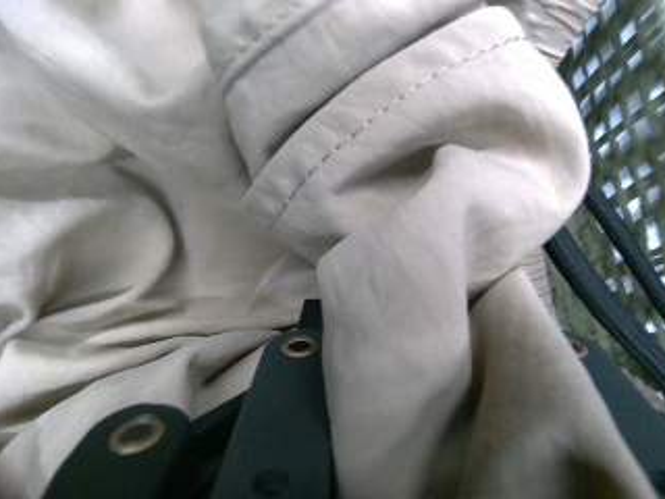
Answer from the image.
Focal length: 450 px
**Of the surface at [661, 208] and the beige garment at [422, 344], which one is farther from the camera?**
The surface at [661, 208].

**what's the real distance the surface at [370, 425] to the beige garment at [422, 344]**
1.4 centimeters.

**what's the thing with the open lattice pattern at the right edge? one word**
Basket

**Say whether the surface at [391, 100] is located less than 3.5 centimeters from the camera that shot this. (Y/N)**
N.

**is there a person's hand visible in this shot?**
No, no hand visible

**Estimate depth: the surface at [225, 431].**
7.4 centimeters.

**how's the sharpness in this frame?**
Soft, a bit blurry

